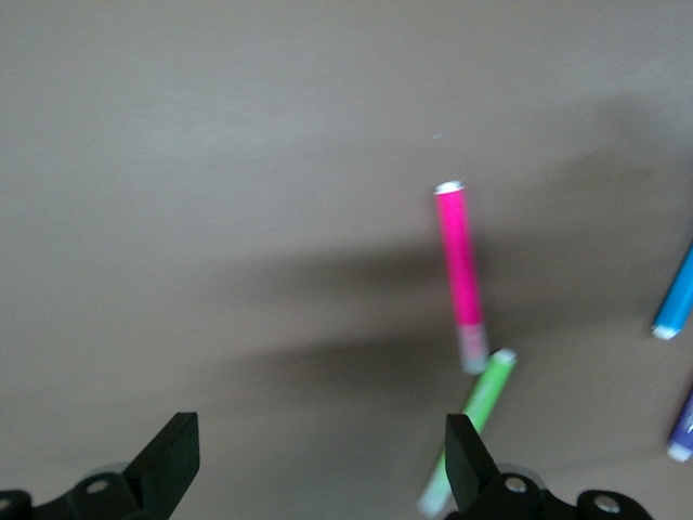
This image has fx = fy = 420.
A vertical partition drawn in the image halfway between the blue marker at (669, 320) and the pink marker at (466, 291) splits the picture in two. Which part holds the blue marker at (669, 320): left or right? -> Right
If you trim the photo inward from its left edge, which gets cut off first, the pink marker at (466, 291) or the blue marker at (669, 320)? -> The pink marker
